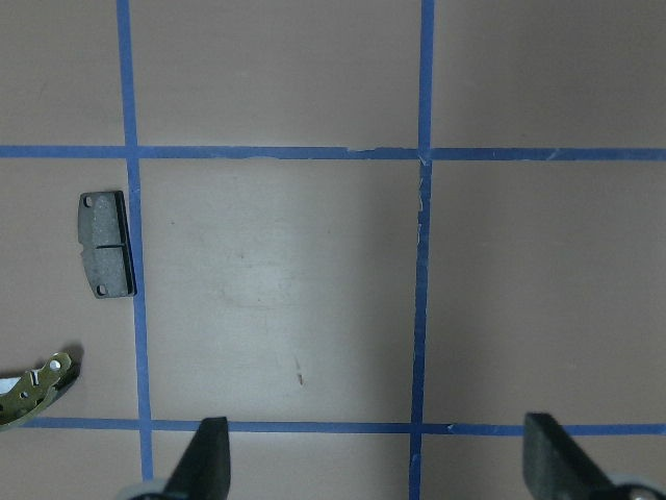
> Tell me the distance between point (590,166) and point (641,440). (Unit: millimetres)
248
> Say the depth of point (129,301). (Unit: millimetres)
415
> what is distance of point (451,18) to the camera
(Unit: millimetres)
378
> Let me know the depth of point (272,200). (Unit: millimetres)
400
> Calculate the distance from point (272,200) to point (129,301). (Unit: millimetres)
151
